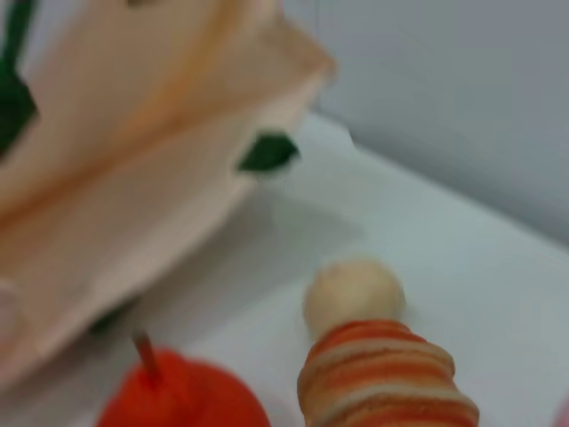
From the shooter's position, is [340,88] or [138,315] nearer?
[138,315]

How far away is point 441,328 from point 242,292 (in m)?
0.147

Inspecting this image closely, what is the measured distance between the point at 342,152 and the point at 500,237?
0.204m

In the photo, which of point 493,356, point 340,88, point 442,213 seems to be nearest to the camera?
point 493,356

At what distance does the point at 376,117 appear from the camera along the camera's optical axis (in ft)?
2.083

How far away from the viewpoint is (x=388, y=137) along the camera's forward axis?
630mm

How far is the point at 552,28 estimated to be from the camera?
421 mm

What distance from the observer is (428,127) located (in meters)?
0.571

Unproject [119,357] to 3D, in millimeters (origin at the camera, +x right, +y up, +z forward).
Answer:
(-119, -99, 376)

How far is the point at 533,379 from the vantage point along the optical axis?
33.4 centimetres

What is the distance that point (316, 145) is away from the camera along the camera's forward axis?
0.611 meters

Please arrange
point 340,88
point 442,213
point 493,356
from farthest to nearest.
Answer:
point 340,88 → point 442,213 → point 493,356

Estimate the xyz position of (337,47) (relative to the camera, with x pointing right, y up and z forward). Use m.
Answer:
(0.056, 0.202, 0.652)

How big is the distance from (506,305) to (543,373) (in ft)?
0.198

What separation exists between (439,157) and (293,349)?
0.991 feet

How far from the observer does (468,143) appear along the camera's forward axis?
53.4 cm

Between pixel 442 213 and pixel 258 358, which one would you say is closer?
pixel 258 358

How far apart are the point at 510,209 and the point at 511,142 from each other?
0.212 feet

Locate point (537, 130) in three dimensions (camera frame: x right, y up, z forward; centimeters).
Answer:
(21.1, 7.2, 46.4)

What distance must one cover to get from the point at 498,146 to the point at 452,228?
9.9 centimetres

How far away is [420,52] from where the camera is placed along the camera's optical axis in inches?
21.55

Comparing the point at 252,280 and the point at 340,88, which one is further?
the point at 340,88

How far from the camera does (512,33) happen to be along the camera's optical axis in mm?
454
